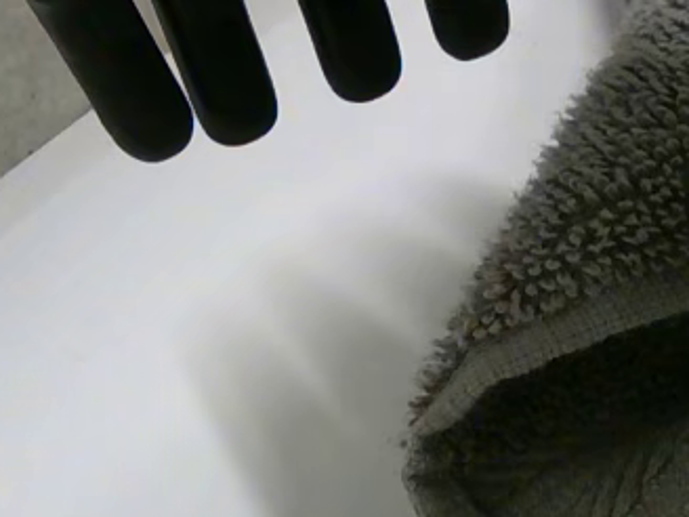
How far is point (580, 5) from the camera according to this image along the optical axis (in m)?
0.29

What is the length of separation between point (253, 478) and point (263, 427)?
0.59 inches

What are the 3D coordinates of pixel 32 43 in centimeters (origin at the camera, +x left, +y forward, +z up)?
(22.4, 60.1, 15.6)

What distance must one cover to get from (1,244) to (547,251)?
0.42m

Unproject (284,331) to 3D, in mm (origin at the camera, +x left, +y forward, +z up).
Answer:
(16, 233, -20)

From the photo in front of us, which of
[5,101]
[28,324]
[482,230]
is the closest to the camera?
[482,230]

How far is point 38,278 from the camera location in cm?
38.3

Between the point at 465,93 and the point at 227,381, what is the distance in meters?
0.13

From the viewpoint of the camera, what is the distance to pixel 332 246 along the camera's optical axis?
0.828 ft

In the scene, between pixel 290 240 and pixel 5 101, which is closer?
pixel 290 240

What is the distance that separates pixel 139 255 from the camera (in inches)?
13.20

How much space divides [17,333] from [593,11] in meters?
0.26

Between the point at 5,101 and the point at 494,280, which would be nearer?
the point at 494,280

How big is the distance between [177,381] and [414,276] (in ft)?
0.26

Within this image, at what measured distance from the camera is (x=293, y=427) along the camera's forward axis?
0.20 m

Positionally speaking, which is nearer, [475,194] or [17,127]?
[475,194]

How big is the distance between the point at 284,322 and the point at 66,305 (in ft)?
0.45

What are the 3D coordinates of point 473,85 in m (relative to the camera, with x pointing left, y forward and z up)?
(-0.045, 0.284, 0.061)

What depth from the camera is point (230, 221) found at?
309mm

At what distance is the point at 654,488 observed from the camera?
0.10m

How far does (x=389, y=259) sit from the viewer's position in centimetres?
23.0

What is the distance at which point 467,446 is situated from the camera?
0.11m

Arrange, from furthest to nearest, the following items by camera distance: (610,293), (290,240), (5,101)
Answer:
(5,101) → (290,240) → (610,293)
